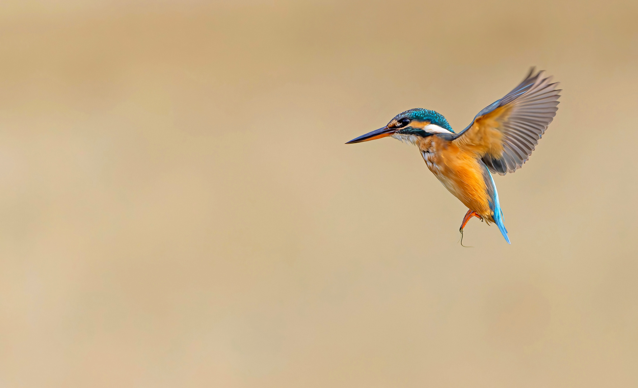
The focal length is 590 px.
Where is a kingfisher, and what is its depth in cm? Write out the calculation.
Location: (479, 142)
Opposite edges: (347, 142), (556, 110)
Size in the image = √((556 - 347)² + (142 - 110)²) = 211 px
Actual size ≈ 15.5 cm
Distance from the camera = focal length · actual size / size in the image = 590 · 15.5 / 211 = 43.3 cm
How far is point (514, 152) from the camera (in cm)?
44.8
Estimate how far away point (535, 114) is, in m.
0.43
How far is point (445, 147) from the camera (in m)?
0.43
